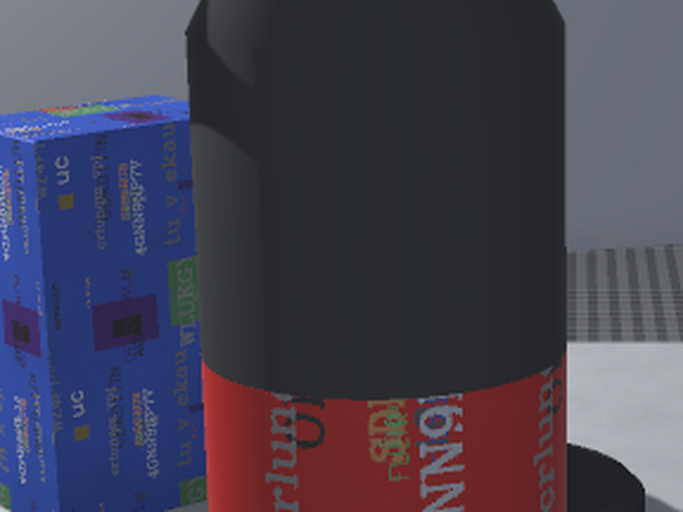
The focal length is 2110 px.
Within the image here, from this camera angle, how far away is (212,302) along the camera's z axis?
1.595 ft

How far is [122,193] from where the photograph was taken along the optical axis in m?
0.816

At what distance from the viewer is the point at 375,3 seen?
45.1cm

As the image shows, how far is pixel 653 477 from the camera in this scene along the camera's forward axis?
0.873 m

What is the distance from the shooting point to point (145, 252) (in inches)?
32.53

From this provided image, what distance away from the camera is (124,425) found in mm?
834

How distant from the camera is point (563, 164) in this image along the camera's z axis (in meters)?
0.487

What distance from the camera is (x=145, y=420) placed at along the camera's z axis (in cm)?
83.9

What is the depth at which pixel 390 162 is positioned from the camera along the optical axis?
45.3cm
